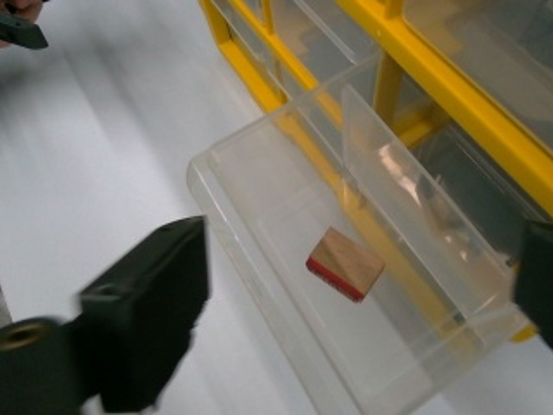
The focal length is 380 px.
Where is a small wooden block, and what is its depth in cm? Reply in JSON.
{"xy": [348, 267], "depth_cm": 19.2}
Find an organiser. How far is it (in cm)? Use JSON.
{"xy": [292, 194], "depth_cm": 21.8}
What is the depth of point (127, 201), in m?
0.361
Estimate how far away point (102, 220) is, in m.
0.353
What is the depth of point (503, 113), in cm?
13.1
